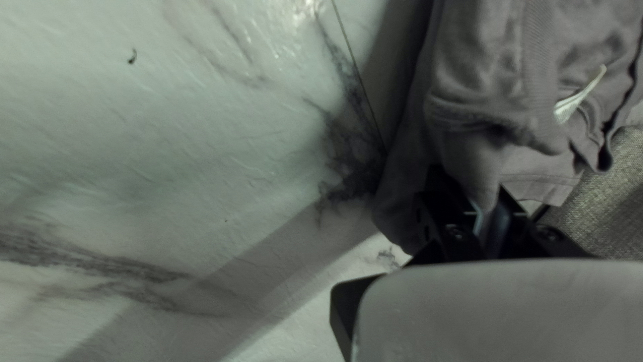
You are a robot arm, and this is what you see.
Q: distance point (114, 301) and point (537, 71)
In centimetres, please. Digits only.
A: 20.2
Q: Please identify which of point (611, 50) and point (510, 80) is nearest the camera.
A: point (510, 80)
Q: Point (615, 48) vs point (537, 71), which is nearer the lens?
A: point (537, 71)
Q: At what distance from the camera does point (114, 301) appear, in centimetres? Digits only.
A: 16.3
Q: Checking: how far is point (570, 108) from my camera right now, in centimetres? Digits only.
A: 18.1
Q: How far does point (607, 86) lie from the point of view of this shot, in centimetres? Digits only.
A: 19.6
